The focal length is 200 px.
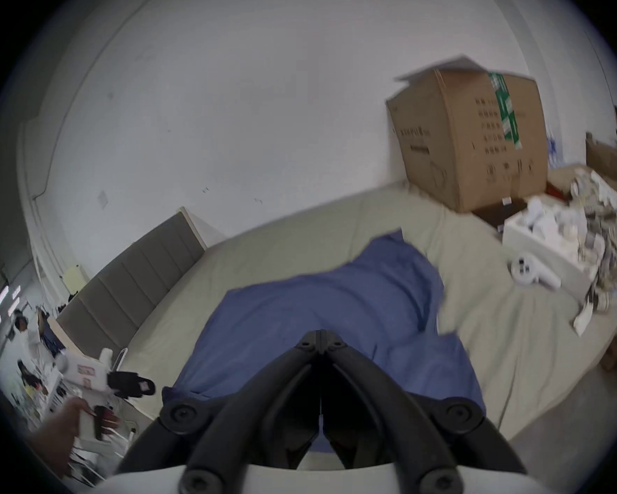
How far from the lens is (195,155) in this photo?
1.125m

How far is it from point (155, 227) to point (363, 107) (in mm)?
1436

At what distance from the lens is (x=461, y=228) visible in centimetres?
48.1

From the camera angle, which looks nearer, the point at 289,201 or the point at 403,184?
the point at 403,184

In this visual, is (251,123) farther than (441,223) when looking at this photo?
Yes

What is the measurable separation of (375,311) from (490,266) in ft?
0.966

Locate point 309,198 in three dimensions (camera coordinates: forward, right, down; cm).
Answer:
(120.7, 0.5, -29.9)

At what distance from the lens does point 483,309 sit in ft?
0.847

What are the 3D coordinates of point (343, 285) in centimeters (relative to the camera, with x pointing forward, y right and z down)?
(46.6, 8.5, 9.2)

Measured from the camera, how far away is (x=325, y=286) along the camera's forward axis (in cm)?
48.7

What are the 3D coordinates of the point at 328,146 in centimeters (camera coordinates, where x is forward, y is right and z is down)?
(104.0, 10.9, -57.6)

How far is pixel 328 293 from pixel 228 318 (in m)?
0.306

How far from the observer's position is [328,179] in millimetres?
1136

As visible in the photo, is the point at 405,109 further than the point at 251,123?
No

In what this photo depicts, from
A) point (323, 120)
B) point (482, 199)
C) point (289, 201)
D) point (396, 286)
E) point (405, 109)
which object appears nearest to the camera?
point (396, 286)

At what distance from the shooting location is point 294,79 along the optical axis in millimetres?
860

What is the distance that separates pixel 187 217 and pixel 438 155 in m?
1.585

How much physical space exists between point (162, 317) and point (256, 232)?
0.717 meters

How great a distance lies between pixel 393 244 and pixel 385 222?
8.72 inches

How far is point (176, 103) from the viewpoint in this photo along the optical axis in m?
0.938

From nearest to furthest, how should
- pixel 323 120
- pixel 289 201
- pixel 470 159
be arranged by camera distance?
pixel 470 159 → pixel 323 120 → pixel 289 201

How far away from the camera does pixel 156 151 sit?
111.2 centimetres

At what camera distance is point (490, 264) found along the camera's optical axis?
32.9 cm
